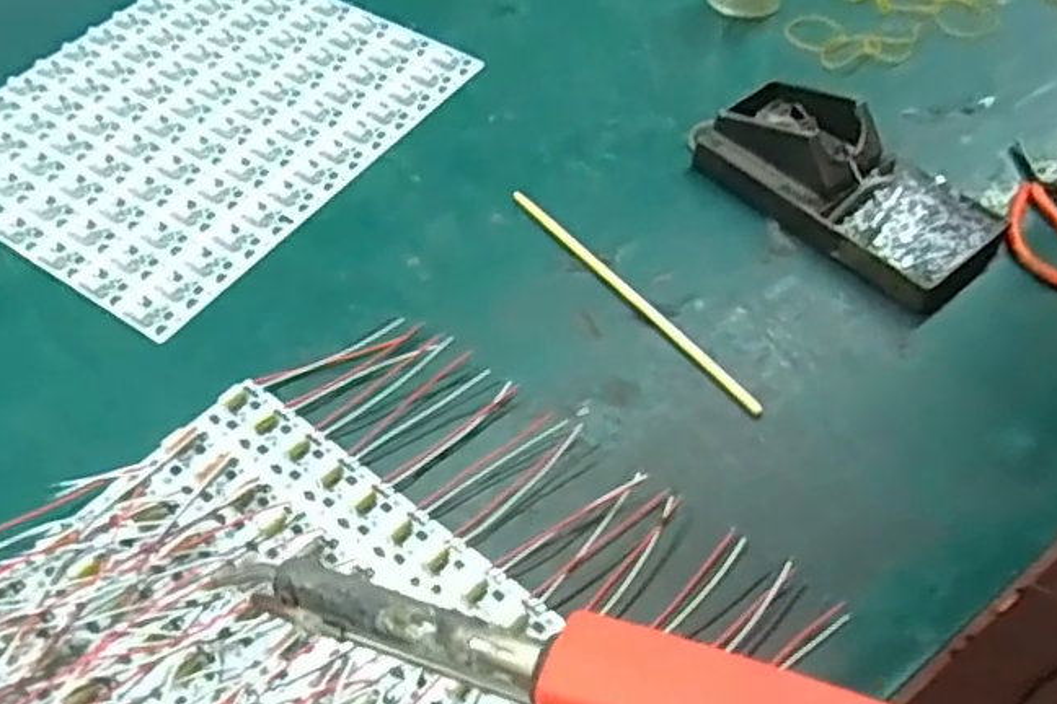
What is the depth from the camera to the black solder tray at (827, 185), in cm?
50.9
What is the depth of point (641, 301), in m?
0.483
